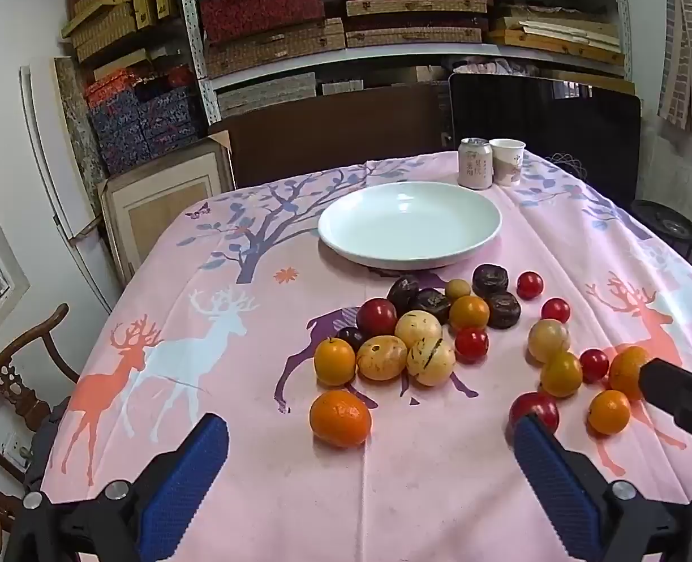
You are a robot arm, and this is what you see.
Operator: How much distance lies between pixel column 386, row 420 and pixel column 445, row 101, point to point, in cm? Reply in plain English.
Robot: The straight-line distance between pixel column 386, row 420 and pixel column 445, row 101 is 130 centimetres.
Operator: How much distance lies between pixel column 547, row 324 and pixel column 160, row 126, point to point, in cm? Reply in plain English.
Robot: The straight-line distance between pixel column 547, row 324 and pixel column 160, row 126 is 157 centimetres.
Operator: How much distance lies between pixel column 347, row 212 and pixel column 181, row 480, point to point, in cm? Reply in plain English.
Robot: The straight-line distance between pixel column 347, row 212 and pixel column 181, row 480 is 49 centimetres.
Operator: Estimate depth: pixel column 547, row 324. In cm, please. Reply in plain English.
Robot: Along the camera's viewing axis, pixel column 547, row 324 is 27 centimetres out.
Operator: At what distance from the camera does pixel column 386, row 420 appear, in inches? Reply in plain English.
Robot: Pixel column 386, row 420 has a depth from the camera of 10 inches.
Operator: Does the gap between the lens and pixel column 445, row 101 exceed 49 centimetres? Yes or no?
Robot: Yes
